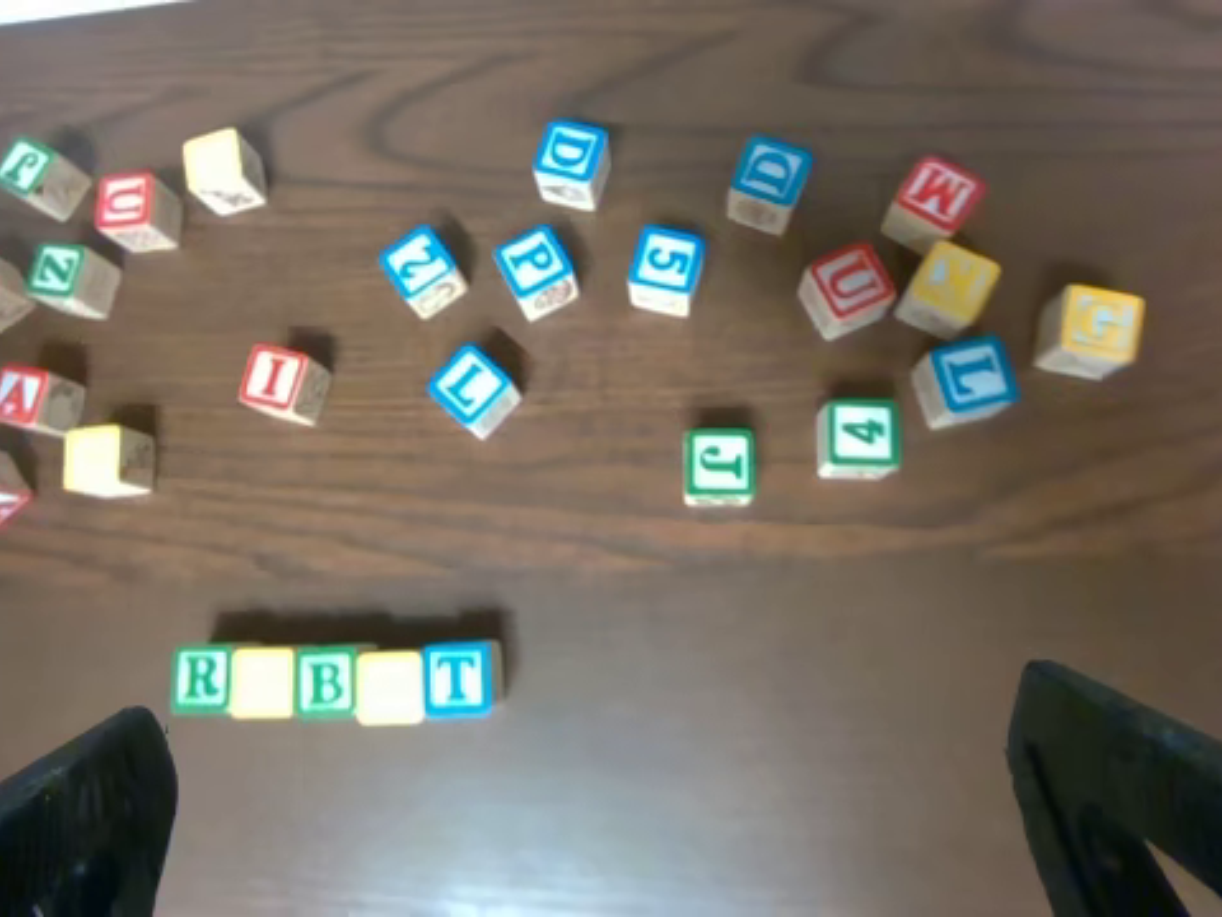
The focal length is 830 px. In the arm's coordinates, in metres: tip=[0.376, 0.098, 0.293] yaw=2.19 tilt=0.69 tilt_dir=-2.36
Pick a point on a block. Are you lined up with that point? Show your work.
Block: pixel (772, 166)
Spot straight below the gripper: (652, 693)
Gap right in the picture: about 0.063 m
Gap up in the picture: about 0.242 m
Picture right, in the arm's axes = (cos(yaw), sin(yaw)) = (cos(2.19), sin(2.19)) = (-0.580, 0.814)
Picture up, in the arm's axes = (-sin(yaw), cos(yaw)) = (-0.814, -0.580)
Move = gap right * picture right + gap up * picture up = 0.063 * (-0.580, 0.814) + 0.242 * (-0.814, -0.580) = (-0.234, -0.089) m
New position = tip + move = (0.376, 0.098) + (-0.234, -0.089) = (0.142, 0.009) m
Length of the move = sqrt((-0.234)^2 + (-0.089)^2) = 0.250 m
Lined up (within 0.02 m)? 0.250 >= 0.02, so no
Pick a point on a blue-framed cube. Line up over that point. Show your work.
Blue-framed cube: pixel (474, 390)
Spot straight below the gripper: (652, 693)
Gap right in the picture: about -0.080 m
Gap up in the picture: about 0.137 m
Picture right, in the arm's axes = (cos(yaw), sin(yaw)) = (cos(2.19), sin(2.19)) = (-0.580, 0.814)
Picture up, in the arm's axes = (-sin(yaw), cos(yaw)) = (-0.814, -0.580)
Move = gap right * picture right + gap up * picture up = -0.080 * (-0.580, 0.814) + 0.137 * (-0.814, -0.580) = (-0.065, -0.145) m
New position = tip + move = (0.376, 0.098) + (-0.065, -0.145) = (0.311, -0.047) m
Length of the move = sqrt((-0.065)^2 + (-0.145)^2) = 0.159 m
Lined up to begin with (within 0.02 m)? 0.159 >= 0.02, so no
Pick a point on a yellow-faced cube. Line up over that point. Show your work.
Yellow-faced cube: pixel (1090, 322)
Spot straight below the gripper: (652, 693)
Gap right in the picture: about 0.196 m
Gap up in the picture: about 0.158 m
Picture right, in the arm's axes = (cos(yaw), sin(yaw)) = (cos(2.19), sin(2.19)) = (-0.580, 0.814)
Picture up, in the arm's axes = (-sin(yaw), cos(yaw)) = (-0.814, -0.580)
Move = gap right * picture right + gap up * picture up = 0.196 * (-0.580, 0.814) + 0.158 * (-0.814, -0.580) = (-0.242, 0.068) m
New position = tip + move = (0.376, 0.098) + (-0.242, 0.068) = (0.134, 0.166) m
Length of the move = sqrt((-0.242)^2 + 0.068^2) = 0.251 m
Lined up to begin with (within 0.02 m)? 0.251 >= 0.02, so no
